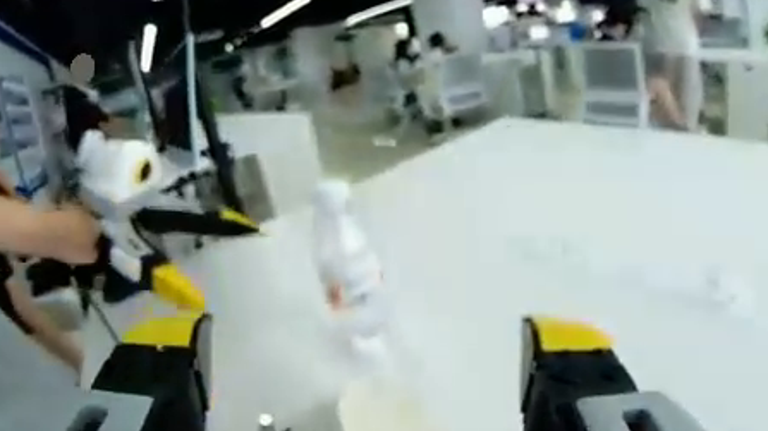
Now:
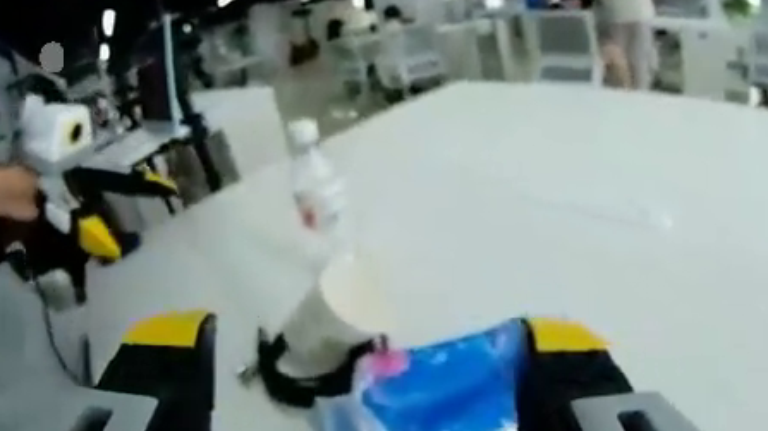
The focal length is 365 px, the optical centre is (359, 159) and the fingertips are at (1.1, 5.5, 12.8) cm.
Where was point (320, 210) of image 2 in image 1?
[347, 290]
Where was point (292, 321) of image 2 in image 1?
[303, 427]
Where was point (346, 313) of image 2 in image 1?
out of view
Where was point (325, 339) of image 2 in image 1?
out of view
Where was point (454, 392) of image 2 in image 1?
out of view
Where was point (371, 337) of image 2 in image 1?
out of view
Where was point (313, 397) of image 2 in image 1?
out of view
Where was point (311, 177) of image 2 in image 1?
[339, 252]
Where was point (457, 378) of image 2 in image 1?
out of view
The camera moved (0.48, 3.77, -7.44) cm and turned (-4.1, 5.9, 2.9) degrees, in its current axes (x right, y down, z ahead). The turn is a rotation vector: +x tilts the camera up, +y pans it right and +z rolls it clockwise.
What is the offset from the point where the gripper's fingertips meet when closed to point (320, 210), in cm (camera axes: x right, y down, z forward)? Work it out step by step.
In image 1: (347, 290)
Lens distortion: too large to triangulate
Depth ≈ 38.1 cm
Right of the camera = (x − centre x) × depth ÷ focal length = (320 − 359) × 38.1 ÷ 365 = -4.1 cm
Down from the camera = (y − centre y) × depth ÷ focal length = (210 − 159) × 38.1 ÷ 365 = 5.3 cm
From the fingertips = (right, down, depth) − fingertips = (-4.1, 5.3, 38.1) − (1.1, 5.5, 12.8) = (-5.2, -0.2, 25.3) cm
If I closed now, would that point be between the fingertips? no
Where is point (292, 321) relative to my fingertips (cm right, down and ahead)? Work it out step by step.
In image 1: (303, 427)
Lens distortion: too large to triangulate
Depth ≈ 28.2 cm
Right of the camera ≈ -5.6 cm
Down from the camera ≈ 13.7 cm
From the fingertips = (right, down, depth) − fingertips = (-5.6, 13.7, 28.2) − (1.1, 5.5, 12.8) = (-6.7, 8.2, 15.4) cm
If I closed now, would that point be between the fingertips? no
